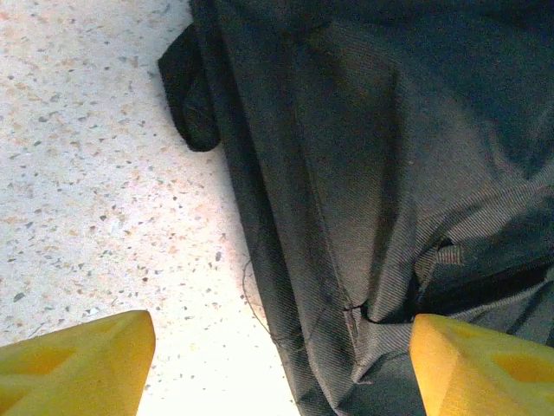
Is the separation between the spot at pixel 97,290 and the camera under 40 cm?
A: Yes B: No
A
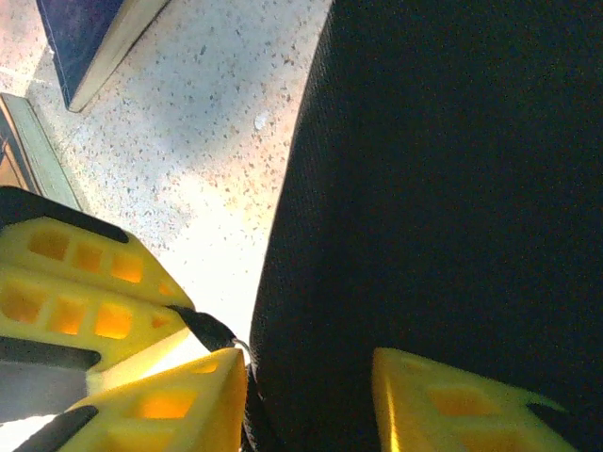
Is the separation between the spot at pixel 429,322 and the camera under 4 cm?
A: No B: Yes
A
